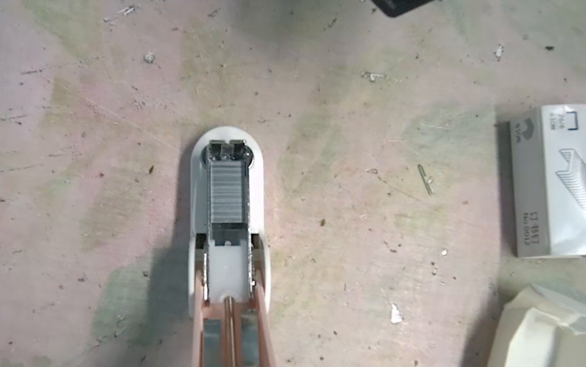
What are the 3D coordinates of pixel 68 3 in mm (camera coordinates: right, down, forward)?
(-88, -64, 162)

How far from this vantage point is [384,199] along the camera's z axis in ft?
0.573

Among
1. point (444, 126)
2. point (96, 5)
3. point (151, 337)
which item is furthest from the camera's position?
point (444, 126)

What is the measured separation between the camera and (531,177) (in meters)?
0.178

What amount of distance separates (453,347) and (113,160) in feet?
0.499

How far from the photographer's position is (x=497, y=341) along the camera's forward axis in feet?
0.556

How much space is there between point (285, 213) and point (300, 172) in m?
0.017

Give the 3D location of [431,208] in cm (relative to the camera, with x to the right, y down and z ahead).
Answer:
(5.6, 1.1, 17.8)

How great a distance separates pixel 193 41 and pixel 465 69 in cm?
11.6

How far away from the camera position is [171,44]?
6.60 inches

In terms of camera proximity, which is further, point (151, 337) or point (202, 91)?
point (202, 91)

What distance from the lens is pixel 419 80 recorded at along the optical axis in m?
0.188

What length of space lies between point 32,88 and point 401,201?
15.1 centimetres

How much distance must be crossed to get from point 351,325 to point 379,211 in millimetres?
45

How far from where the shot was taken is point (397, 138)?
18.1 centimetres

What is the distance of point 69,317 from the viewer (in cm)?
13.9

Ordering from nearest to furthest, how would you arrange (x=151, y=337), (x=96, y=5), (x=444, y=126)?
(x=151, y=337) < (x=96, y=5) < (x=444, y=126)

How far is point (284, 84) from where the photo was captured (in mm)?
175

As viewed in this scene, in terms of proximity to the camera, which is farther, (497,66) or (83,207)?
(497,66)

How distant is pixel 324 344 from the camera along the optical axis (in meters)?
0.158

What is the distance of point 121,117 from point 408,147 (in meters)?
0.117

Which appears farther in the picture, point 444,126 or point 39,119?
point 444,126

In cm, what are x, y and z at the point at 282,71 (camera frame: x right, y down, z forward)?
(-0.6, -4.1, 17.6)
